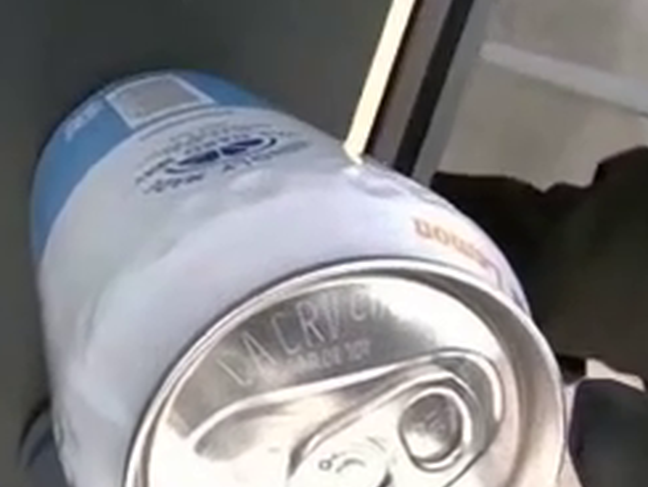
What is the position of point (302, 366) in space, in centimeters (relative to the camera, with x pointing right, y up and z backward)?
(-0.3, -1.4, -9.9)

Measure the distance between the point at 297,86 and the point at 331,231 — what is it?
122 mm

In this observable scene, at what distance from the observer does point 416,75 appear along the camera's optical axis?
0.23 meters

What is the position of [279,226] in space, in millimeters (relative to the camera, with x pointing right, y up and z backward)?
(-6, 2, -101)

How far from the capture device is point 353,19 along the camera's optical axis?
0.704ft

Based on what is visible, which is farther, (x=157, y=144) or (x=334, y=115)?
(x=334, y=115)

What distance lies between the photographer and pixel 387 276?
0.10m

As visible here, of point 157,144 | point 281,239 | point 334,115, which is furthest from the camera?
point 334,115

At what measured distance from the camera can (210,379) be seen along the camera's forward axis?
0.10m

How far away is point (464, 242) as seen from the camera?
108 mm

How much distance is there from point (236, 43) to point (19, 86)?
0.172ft

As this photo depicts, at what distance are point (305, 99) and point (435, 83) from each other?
35 mm

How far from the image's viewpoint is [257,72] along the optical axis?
8.27 inches

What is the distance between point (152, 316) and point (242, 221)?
16mm

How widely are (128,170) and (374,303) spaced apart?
5.5cm

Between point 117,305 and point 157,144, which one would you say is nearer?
point 117,305

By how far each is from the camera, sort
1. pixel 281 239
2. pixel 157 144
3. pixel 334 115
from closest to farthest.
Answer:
pixel 281 239, pixel 157 144, pixel 334 115

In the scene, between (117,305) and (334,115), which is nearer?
(117,305)

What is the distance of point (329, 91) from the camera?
218 millimetres

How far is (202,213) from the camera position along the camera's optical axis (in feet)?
0.35

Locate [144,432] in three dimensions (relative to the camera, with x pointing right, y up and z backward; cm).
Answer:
(-2.0, -2.1, -9.3)

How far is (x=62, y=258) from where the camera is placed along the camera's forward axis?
133mm
